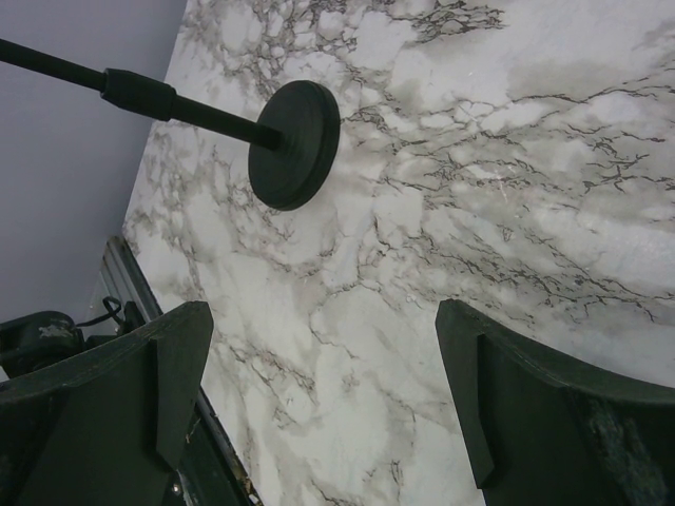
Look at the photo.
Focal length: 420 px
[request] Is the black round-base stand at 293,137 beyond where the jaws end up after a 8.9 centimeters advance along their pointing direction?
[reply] yes
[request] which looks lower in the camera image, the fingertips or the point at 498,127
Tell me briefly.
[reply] In the camera image, the fingertips appear lower than the point at 498,127.
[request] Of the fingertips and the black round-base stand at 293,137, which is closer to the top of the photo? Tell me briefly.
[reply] The black round-base stand at 293,137 is closer to the top edge than the fingertips.
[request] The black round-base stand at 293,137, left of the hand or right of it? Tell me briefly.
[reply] To reach the black round-base stand at 293,137, the hand has to go left.
